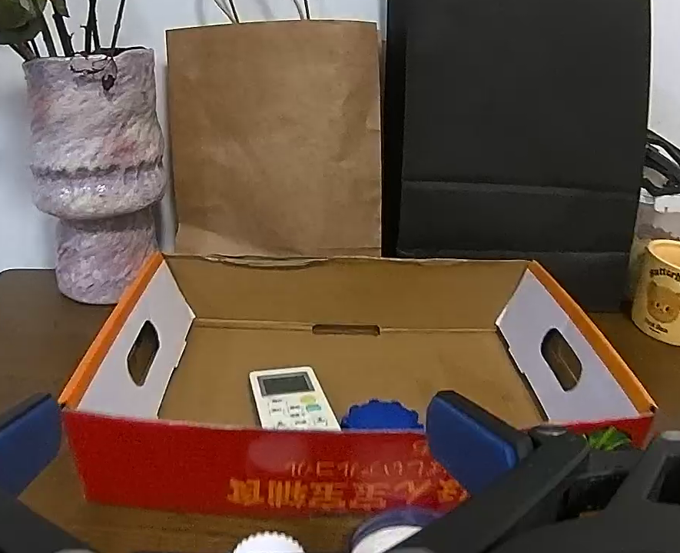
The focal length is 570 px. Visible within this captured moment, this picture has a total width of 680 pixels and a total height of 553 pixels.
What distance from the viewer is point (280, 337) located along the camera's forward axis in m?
0.489

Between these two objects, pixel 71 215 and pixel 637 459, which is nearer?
pixel 637 459

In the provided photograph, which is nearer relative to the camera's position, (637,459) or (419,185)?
(637,459)

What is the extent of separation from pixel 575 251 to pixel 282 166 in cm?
30.0

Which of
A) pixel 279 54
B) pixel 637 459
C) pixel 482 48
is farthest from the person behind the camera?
pixel 279 54

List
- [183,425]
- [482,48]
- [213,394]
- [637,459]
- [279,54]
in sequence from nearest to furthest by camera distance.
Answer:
1. [637,459]
2. [183,425]
3. [213,394]
4. [482,48]
5. [279,54]

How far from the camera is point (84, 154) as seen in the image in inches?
17.62

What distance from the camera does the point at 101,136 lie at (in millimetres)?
449

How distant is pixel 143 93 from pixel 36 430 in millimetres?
421

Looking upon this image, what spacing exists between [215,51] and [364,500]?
16.28 inches

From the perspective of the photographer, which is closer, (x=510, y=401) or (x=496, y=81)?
(x=510, y=401)

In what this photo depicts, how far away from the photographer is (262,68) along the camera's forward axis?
0.504 metres

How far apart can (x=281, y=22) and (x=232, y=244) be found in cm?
22.1

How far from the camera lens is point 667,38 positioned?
22.51 inches

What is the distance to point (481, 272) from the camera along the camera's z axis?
49.0 cm

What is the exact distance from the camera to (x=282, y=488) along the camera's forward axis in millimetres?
287

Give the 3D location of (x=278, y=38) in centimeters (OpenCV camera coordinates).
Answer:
(-5.2, -21.9, 49.5)

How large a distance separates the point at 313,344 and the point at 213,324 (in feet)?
0.298

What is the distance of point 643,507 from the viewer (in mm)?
70

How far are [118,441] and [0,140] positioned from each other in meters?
0.461

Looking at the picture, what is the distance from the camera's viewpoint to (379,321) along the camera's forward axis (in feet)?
1.656

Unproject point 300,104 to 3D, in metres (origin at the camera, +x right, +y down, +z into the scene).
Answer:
(-0.034, -0.158, 0.512)

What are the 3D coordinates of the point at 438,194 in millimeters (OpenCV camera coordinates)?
(89, -72, 506)
